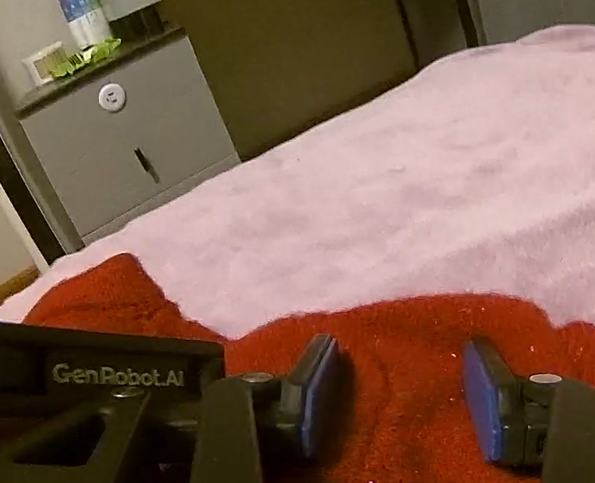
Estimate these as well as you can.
**Question:** What's the distance to the surface at (51, 80) from the camera position?
**Answer:** Roughly 1.30 metres.

**Question:** How far does the camera sit from the surface at (9, 21)?
**Answer:** Roughly 1.32 metres.

**Question:** Are the camera and the surface at (210, 425) separated by more than 0.2 metres? (Y/N)
**Answer:** N.

